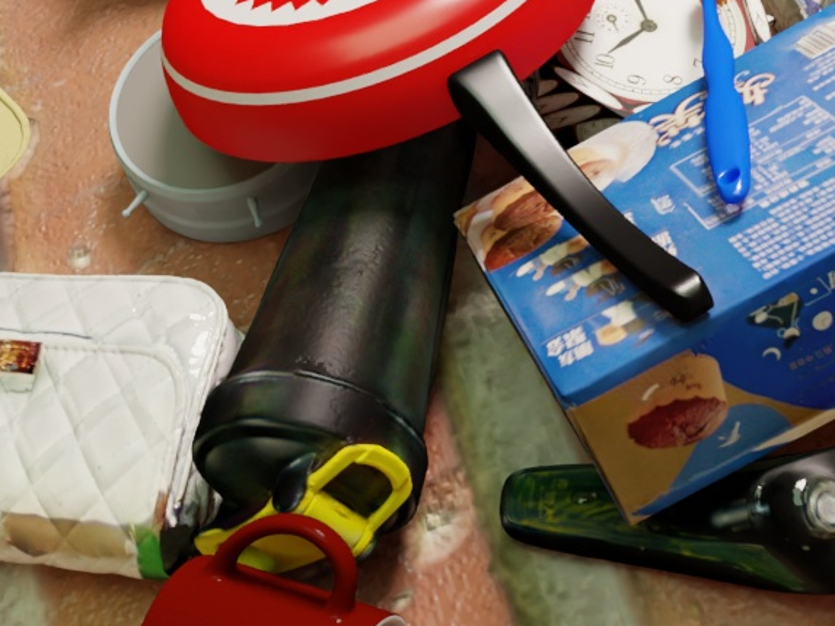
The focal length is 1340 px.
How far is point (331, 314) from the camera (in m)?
0.527
